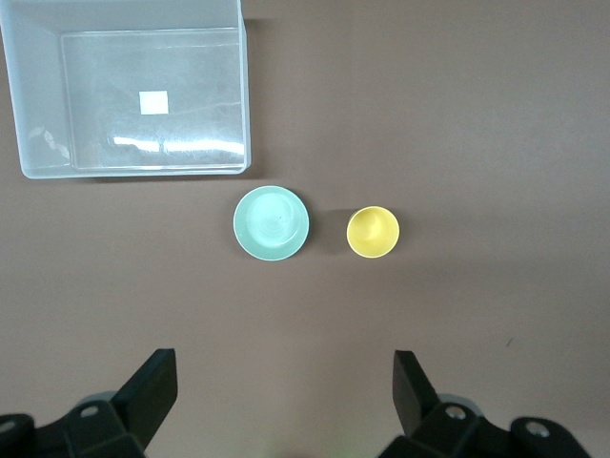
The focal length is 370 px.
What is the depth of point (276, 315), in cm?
64.8
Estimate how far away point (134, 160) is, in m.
0.61
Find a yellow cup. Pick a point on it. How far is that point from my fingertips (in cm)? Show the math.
Where the fingertips would meet: pixel (284, 372), depth ~ 16.4 cm
Yellow cup: pixel (374, 229), depth ~ 60.4 cm
Forward = object depth - fingertip depth = 60.4 - 16.4 = 44.0 cm
Right of the fingertips ~ 11.8 cm
Down from the fingertips ~ -6.8 cm
Total distance = sqrt(forward**2 + right**2 + down**2) = sqrt(44.0**2 + 11.8**2 + (-6.8)**2) = 46.1 cm
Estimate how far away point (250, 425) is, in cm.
67.8
